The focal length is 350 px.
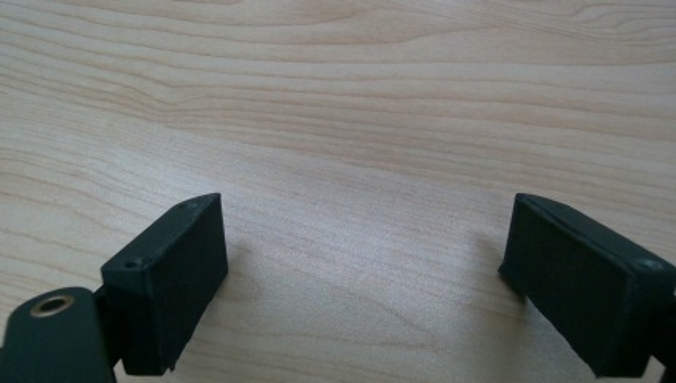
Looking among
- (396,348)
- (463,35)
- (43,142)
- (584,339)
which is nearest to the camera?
(584,339)

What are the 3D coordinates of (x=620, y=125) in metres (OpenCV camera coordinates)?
(0.104, -0.024, 0.127)

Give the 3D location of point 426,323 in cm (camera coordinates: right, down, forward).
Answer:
(2.4, 3.6, 9.4)

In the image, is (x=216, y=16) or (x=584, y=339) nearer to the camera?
(x=584, y=339)

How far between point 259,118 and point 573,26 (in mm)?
144

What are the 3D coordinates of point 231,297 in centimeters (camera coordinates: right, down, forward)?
(-3.0, 3.0, 9.7)

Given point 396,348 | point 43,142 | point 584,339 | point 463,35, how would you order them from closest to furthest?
point 584,339, point 396,348, point 43,142, point 463,35

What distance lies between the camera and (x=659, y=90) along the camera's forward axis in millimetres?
135

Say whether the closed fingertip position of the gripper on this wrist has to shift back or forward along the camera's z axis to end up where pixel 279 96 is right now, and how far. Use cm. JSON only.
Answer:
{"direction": "forward", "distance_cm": 2.0}

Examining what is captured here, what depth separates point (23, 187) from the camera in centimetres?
11.4

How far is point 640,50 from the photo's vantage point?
0.146 metres

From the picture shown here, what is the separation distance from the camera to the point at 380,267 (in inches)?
3.99

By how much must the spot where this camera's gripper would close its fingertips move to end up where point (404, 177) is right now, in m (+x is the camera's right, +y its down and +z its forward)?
(0.013, -0.011, 0.003)

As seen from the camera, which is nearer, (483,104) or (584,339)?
(584,339)

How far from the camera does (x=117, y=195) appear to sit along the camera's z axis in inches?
4.44

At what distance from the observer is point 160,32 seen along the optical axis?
0.151 m

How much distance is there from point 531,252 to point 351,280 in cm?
4.7

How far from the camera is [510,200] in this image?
112 mm

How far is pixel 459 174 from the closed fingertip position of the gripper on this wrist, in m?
0.035

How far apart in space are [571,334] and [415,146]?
0.237 feet

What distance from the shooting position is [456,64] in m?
0.141

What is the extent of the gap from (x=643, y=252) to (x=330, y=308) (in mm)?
69

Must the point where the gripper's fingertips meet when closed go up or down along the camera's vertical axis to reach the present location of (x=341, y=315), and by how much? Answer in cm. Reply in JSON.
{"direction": "down", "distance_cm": 2.7}

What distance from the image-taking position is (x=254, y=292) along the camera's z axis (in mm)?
98

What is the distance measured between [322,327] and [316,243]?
24 millimetres
